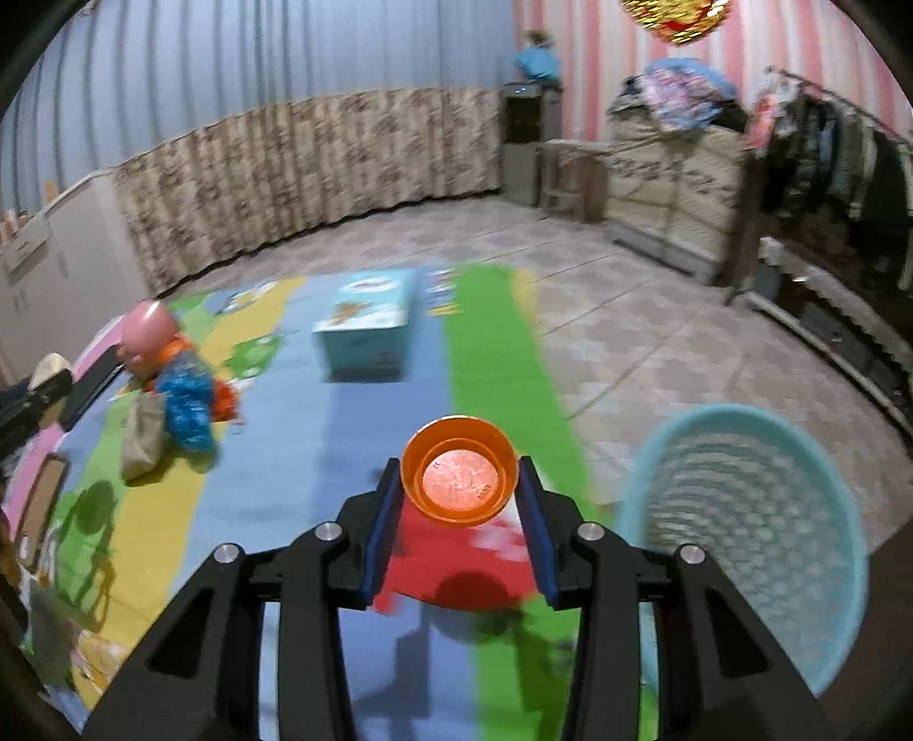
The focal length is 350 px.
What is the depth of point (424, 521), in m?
0.19
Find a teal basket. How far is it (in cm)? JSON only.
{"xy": [730, 479], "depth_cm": 25.2}
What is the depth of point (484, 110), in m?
2.22
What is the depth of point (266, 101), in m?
1.40
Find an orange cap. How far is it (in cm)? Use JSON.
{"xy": [457, 469], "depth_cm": 11.8}
